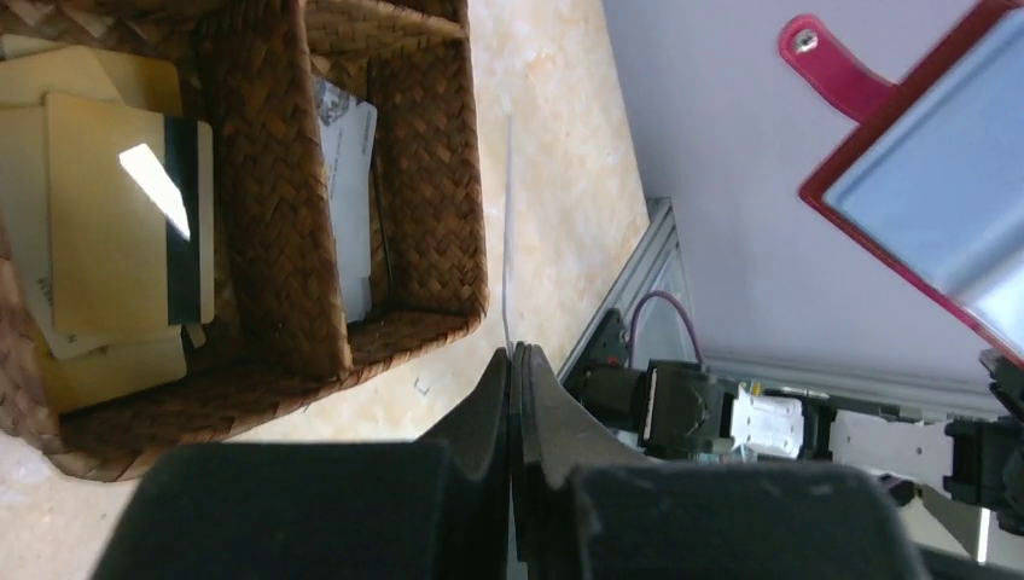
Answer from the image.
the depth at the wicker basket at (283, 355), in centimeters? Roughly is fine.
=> The distance from the camera to the wicker basket at (283, 355) is 23cm.
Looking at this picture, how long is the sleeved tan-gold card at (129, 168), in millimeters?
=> At full length, the sleeved tan-gold card at (129, 168) measures close to 87mm.
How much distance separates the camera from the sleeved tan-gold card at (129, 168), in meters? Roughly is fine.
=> In this image, the depth of the sleeved tan-gold card at (129, 168) is roughly 0.20m.
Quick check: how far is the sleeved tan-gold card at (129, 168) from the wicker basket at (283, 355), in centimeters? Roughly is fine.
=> From the sleeved tan-gold card at (129, 168) to the wicker basket at (283, 355) it is 10cm.
